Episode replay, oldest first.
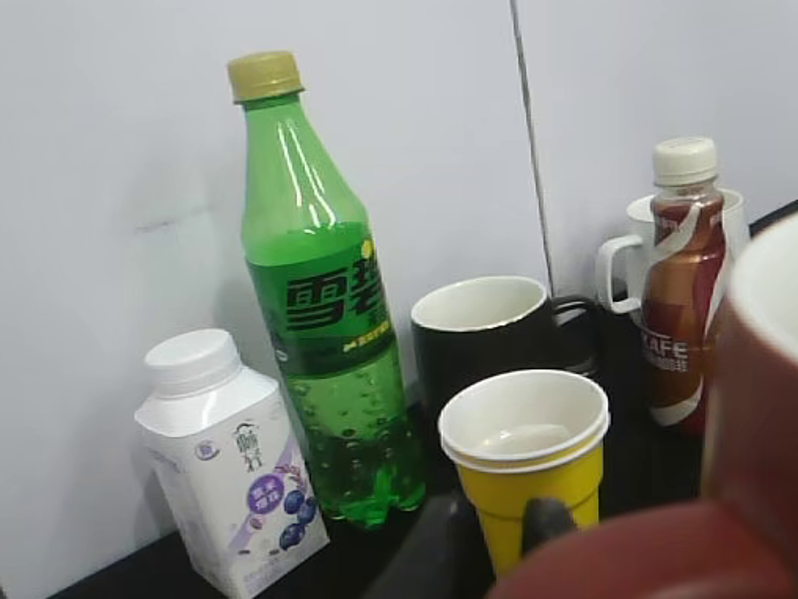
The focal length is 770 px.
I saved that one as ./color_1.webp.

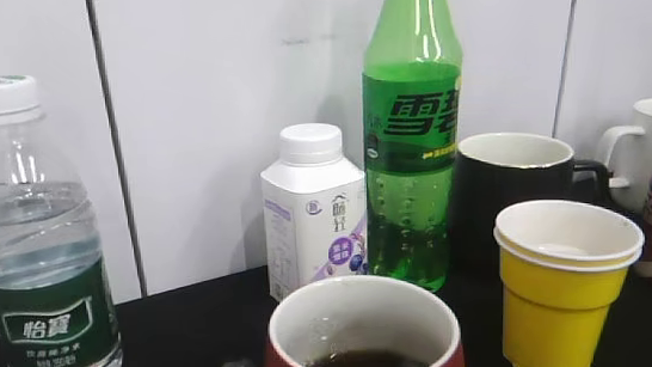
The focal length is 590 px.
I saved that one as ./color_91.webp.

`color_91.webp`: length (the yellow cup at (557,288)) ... 10.2 centimetres
